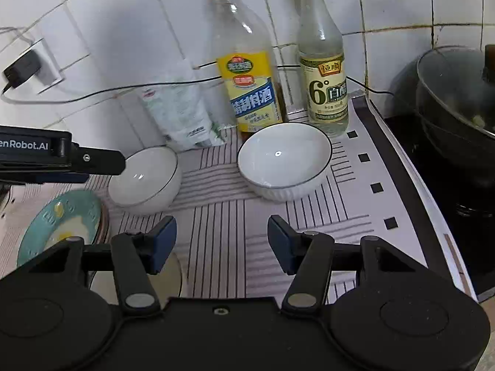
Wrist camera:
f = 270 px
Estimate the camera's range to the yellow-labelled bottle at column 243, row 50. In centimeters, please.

It's roughly 34.1cm from the lens.

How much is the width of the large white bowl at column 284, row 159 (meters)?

Roughly 0.119m.

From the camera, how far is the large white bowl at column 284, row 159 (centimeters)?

Maybe 37.8cm.

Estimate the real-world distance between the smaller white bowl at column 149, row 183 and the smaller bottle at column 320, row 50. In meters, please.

Somewhere around 0.328m.

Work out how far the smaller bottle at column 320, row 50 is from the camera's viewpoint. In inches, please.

The smaller bottle at column 320, row 50 sits about 12.7in away.

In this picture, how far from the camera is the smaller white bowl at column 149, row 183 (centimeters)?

The depth is 43.6cm.

